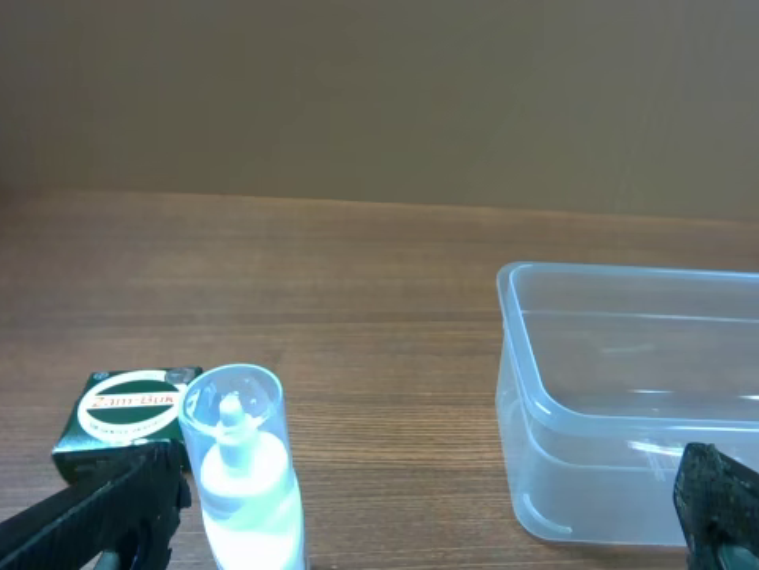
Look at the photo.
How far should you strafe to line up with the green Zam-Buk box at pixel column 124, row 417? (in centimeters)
It comes to 16.9 centimeters left.
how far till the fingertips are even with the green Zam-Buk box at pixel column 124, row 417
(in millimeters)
Close to 148 millimeters.
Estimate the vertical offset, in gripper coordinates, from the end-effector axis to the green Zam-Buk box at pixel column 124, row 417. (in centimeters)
You'd move 11.5 centimeters down.
